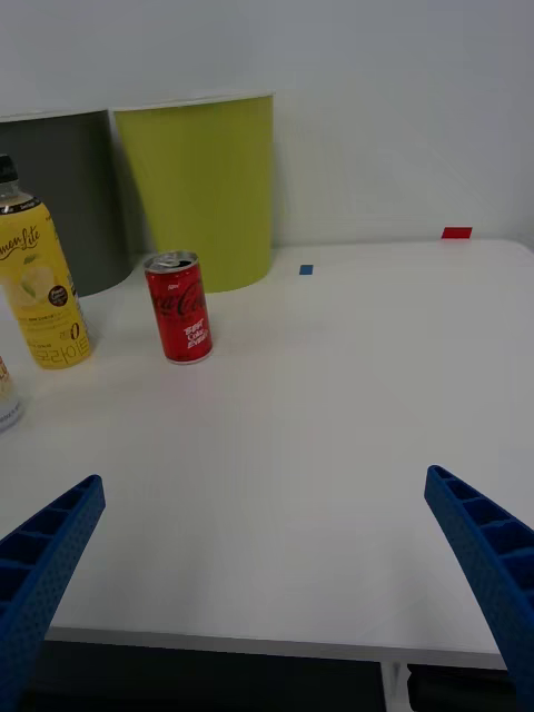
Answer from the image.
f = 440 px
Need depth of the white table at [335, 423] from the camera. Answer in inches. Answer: About 14.2 in from the camera.
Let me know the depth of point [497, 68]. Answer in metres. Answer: Maybe 0.553 m.
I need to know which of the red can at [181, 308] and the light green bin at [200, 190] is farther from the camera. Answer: The more distant is the light green bin.
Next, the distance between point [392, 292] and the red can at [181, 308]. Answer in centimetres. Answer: approx 27.7 cm
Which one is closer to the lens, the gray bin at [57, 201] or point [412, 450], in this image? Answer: That's point [412, 450].
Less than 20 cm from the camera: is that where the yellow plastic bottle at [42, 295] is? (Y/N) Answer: N
